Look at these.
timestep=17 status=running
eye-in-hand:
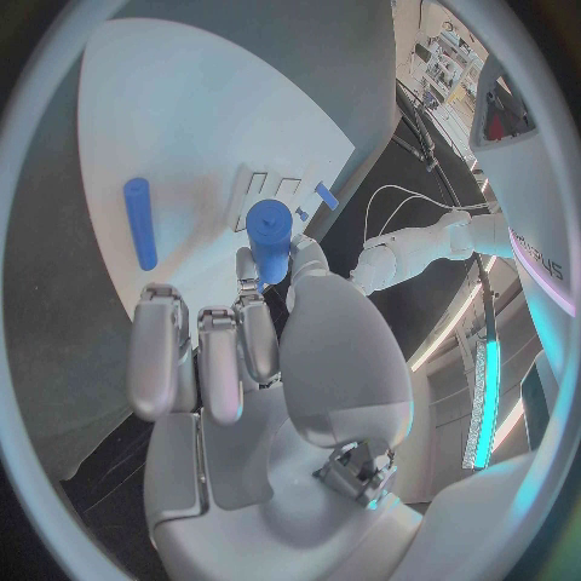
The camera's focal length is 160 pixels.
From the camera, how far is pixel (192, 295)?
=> approx. 7.5 inches
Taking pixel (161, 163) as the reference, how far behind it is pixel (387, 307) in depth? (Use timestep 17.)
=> approx. 33.7 inches
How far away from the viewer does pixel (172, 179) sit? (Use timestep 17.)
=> approx. 3.1 inches
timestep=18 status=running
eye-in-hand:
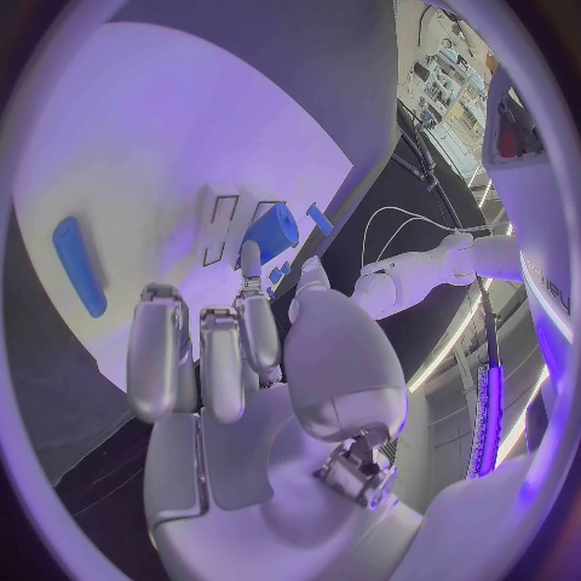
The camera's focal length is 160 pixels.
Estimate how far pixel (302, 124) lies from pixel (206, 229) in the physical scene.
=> approx. 4.3 inches
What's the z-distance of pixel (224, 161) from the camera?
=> approx. 3.6 inches
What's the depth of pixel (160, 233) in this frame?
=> approx. 3.4 inches
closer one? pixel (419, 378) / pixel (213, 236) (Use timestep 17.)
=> pixel (213, 236)
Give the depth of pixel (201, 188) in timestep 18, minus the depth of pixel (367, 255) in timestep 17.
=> -11.4 inches
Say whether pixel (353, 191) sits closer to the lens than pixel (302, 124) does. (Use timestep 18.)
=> nope
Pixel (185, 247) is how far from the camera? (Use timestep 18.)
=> approx. 4.4 inches
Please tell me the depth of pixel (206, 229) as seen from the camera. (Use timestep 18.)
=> approx. 4.3 inches
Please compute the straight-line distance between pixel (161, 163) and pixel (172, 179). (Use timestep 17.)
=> approx. 0.5 inches
